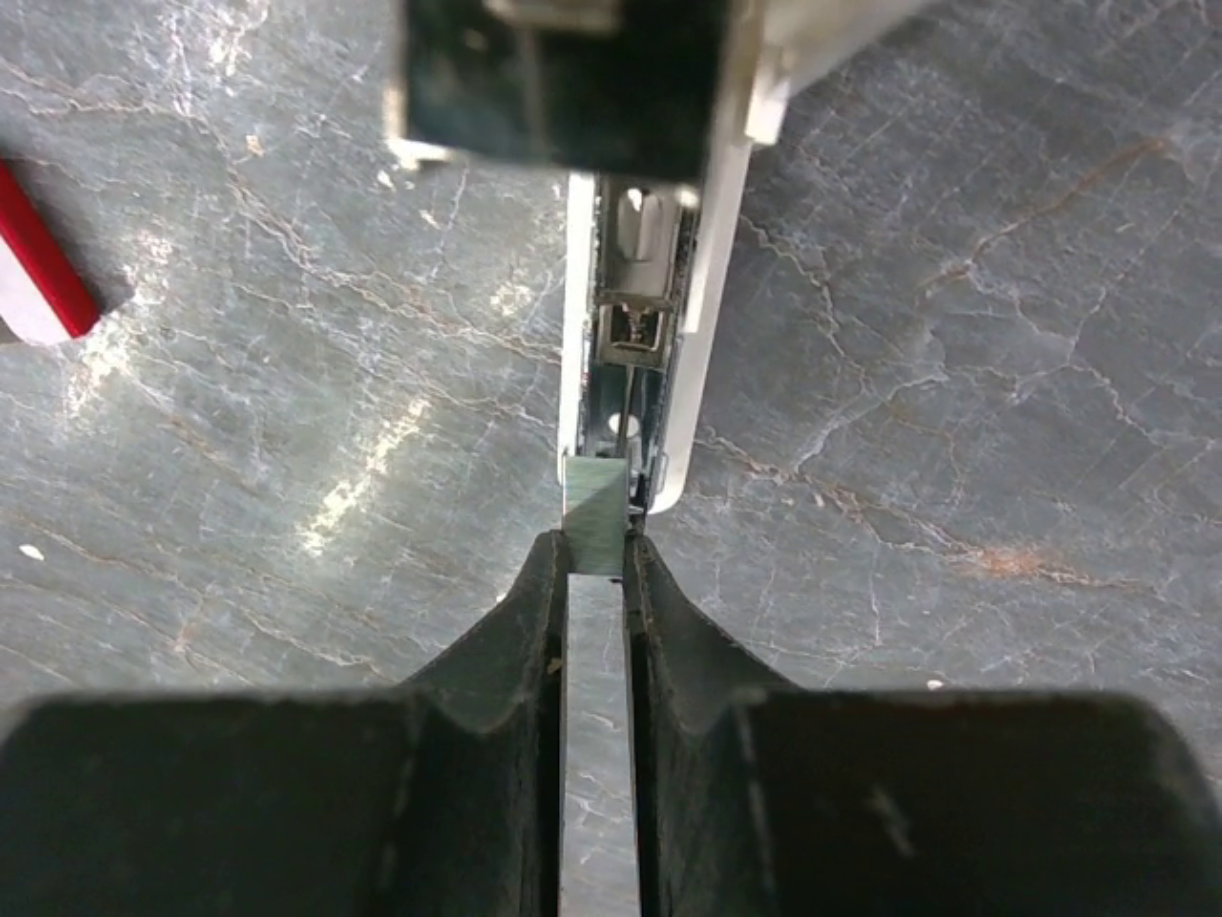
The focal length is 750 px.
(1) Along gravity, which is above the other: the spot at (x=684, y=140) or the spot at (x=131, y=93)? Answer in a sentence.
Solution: It's the spot at (x=684, y=140).
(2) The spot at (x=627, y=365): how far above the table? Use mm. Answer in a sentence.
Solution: Its height is 26mm.
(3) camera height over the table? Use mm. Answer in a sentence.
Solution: It's 137mm up.
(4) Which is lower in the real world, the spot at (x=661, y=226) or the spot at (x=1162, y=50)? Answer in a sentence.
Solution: It's the spot at (x=1162, y=50).
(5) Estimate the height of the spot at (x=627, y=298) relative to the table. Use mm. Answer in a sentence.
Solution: It's 26mm up.
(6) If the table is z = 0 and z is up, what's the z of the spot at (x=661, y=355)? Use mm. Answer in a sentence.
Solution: It's 26mm up.
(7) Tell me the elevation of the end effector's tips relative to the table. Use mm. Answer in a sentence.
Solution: The tips are 37mm up.
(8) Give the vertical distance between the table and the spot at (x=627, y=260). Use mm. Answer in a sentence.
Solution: Its height is 25mm.
